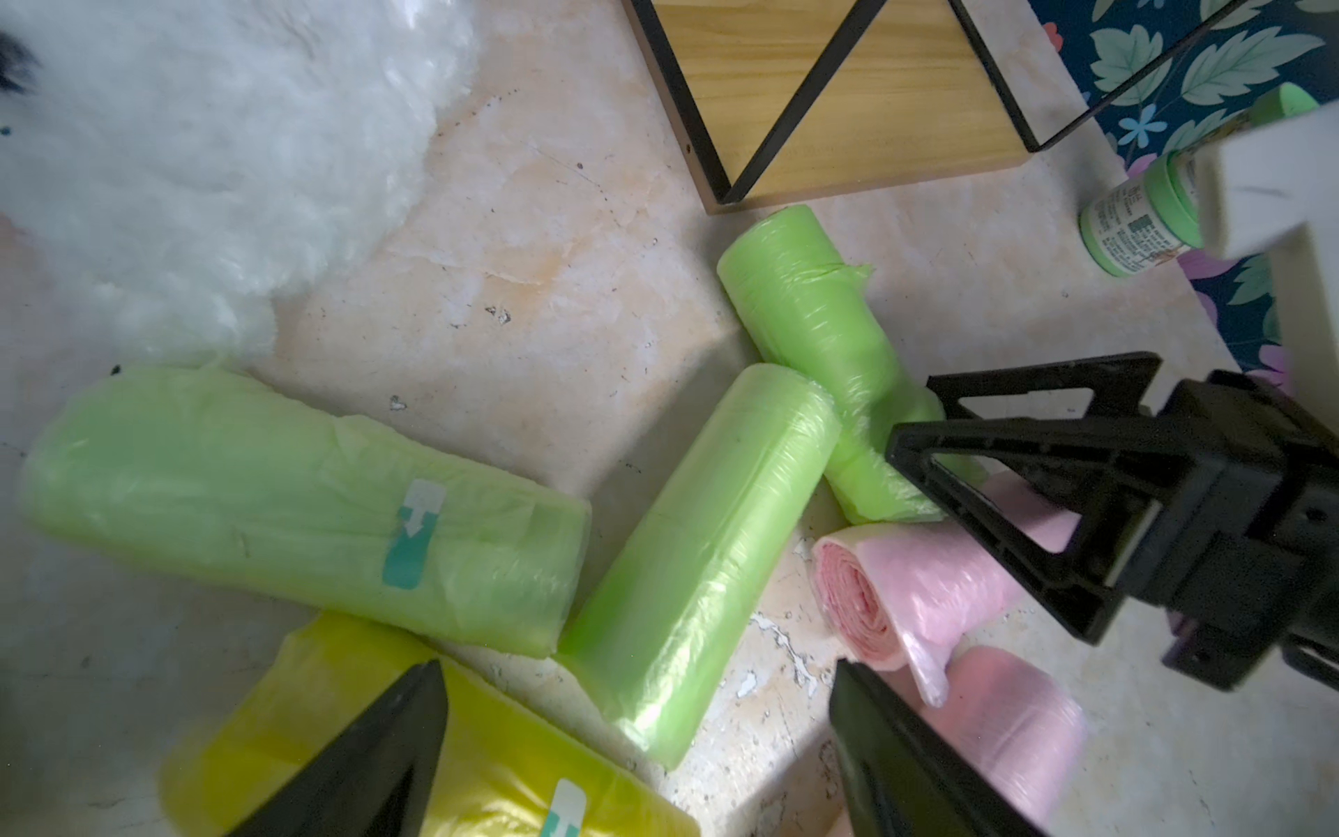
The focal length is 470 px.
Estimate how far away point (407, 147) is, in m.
0.153
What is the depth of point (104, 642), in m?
0.140
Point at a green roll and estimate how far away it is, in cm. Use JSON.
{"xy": [811, 319], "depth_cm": 19.7}
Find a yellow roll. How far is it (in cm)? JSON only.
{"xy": [508, 768], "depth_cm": 12.7}
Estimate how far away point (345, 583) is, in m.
0.126
